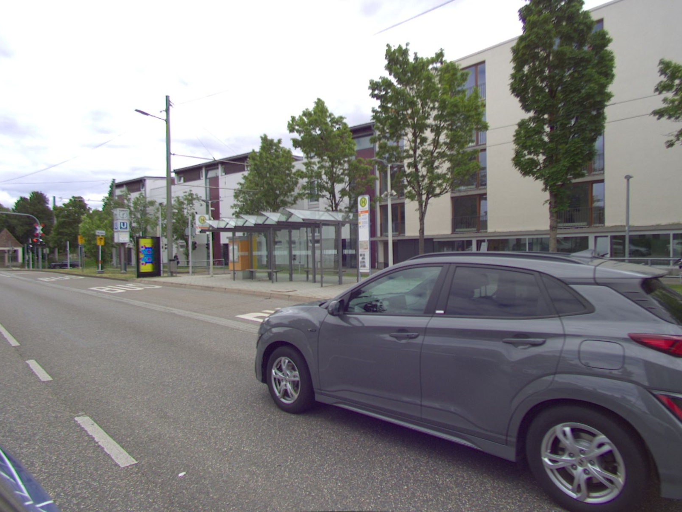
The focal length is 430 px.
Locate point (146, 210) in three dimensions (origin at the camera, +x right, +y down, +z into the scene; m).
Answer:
(-24.43, -5.55, 53.96)

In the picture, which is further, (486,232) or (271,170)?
(271,170)

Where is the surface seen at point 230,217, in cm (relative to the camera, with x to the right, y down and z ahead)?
(-1139, -383, 4398)

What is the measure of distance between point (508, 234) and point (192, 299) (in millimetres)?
17579

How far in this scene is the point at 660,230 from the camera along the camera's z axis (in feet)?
62.9

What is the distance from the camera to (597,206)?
24393 millimetres

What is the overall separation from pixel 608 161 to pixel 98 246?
33.2 meters

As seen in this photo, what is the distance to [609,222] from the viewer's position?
21.6 m

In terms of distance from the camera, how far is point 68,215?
201 ft

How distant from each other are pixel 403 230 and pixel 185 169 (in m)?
27.3

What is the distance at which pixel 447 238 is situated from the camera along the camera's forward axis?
88.8 ft

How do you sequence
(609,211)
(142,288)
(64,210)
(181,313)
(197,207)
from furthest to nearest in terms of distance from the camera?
(64,210) → (197,207) → (609,211) → (142,288) → (181,313)

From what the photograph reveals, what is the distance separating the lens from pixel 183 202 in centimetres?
4902

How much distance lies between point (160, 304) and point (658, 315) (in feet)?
45.2

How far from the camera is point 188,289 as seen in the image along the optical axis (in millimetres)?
18091

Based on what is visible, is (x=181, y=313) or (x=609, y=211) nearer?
(x=181, y=313)

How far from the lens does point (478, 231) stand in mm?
27064

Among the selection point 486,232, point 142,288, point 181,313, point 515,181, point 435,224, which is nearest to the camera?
point 181,313

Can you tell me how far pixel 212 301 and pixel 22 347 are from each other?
6.89 metres

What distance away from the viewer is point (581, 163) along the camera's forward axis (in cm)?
1622

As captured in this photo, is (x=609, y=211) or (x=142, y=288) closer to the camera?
(x=142, y=288)

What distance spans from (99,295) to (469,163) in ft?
57.7

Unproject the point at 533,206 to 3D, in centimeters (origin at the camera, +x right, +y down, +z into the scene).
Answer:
(1111, -278, 2439)
